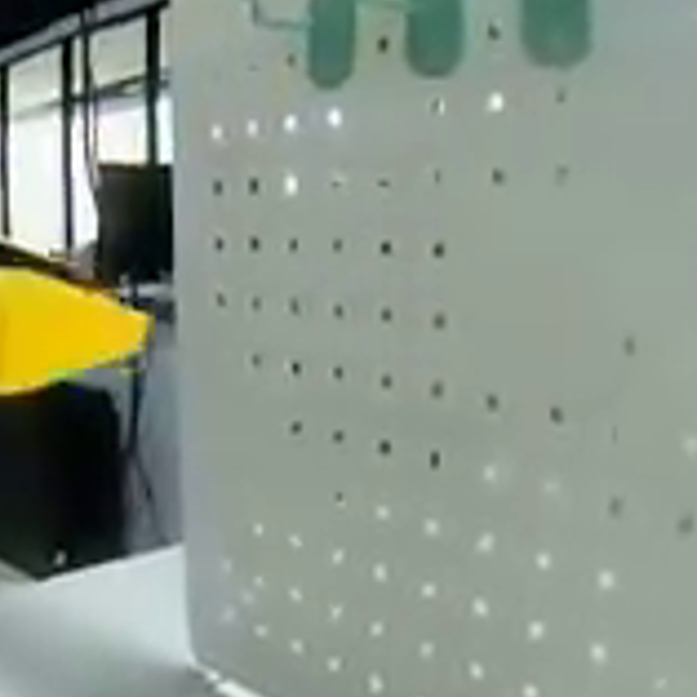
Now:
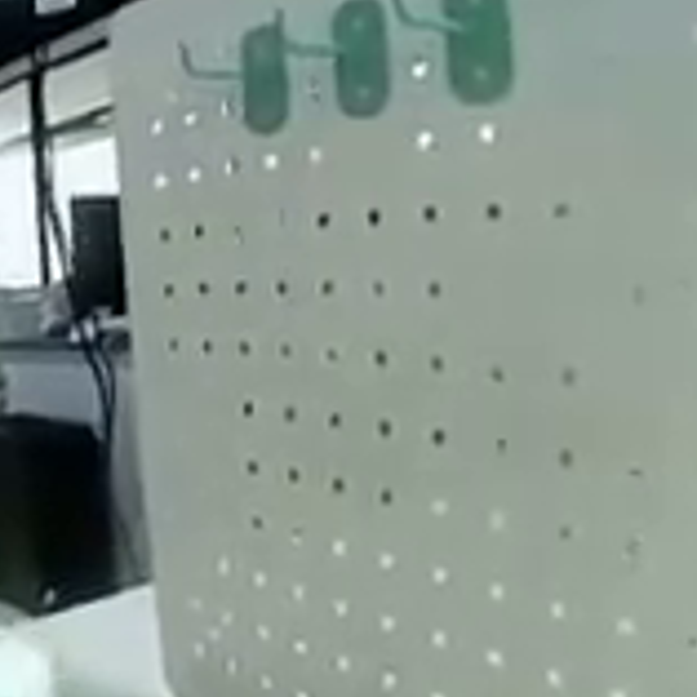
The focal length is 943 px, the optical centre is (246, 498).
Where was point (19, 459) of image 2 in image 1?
[35, 422]
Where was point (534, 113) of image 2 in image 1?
[606, 82]
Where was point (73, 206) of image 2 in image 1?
[101, 172]
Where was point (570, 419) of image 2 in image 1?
[628, 389]
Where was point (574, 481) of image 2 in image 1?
[629, 452]
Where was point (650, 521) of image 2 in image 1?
out of view
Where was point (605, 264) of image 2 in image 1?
[672, 235]
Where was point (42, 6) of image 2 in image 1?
out of view
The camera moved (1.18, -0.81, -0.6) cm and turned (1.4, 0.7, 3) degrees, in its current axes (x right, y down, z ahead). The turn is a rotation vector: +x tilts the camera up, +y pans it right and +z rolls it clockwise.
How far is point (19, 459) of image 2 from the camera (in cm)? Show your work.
Match in image 1: (35, 422)
Lens distortion: small
Without the rotation = (35, 422) rotated by (-1.4, -0.7, -3) degrees = (20, 456)
Disparity in y = 456 - 459 = -3 px, too small to triangulate
Depth by eye ≈ 254.6 cm
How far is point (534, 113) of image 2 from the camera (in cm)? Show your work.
Match in image 1: (606, 82)
Lens distortion: too large to triangulate
Depth by eye ≈ 26.3 cm
